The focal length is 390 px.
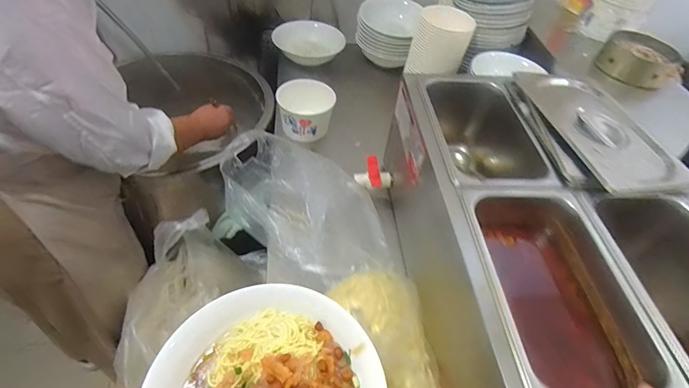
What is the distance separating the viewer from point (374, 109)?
45.72 inches

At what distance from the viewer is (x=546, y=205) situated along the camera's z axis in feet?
1.683

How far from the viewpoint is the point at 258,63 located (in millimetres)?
1148

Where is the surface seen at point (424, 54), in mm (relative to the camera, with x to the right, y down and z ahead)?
(178, -310, 857)

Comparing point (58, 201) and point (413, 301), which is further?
point (58, 201)

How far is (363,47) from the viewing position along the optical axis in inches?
42.83

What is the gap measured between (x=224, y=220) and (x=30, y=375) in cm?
113.1

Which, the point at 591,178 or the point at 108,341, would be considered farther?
the point at 108,341

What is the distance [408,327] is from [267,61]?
88.6 cm

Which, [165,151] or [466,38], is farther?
[466,38]

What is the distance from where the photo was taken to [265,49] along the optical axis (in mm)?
1093

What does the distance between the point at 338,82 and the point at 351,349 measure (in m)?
0.900

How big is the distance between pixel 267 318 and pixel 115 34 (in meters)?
1.392

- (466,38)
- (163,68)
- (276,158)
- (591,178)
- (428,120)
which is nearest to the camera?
(591,178)

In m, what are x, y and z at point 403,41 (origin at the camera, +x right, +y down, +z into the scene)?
(0.168, -0.432, 1.088)

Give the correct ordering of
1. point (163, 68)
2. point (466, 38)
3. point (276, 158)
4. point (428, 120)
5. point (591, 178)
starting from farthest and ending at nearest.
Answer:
1. point (163, 68)
2. point (466, 38)
3. point (276, 158)
4. point (428, 120)
5. point (591, 178)

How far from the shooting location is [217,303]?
358 millimetres

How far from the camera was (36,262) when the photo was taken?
0.647 meters

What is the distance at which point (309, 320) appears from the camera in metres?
0.373

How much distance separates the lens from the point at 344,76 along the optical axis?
1.118 m

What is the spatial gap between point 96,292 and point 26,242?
0.205 m

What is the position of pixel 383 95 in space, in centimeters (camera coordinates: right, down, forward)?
(11.6, -29.5, 115.0)

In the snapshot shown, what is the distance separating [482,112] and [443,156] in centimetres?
19.3
